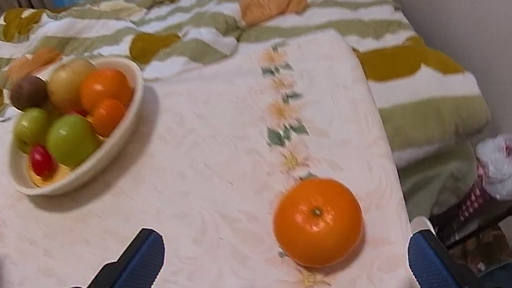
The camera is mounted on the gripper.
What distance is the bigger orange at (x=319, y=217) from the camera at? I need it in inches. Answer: The camera is 6.6 inches from the bigger orange at (x=319, y=217).
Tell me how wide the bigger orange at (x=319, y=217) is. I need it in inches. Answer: Close to 2.2 inches.
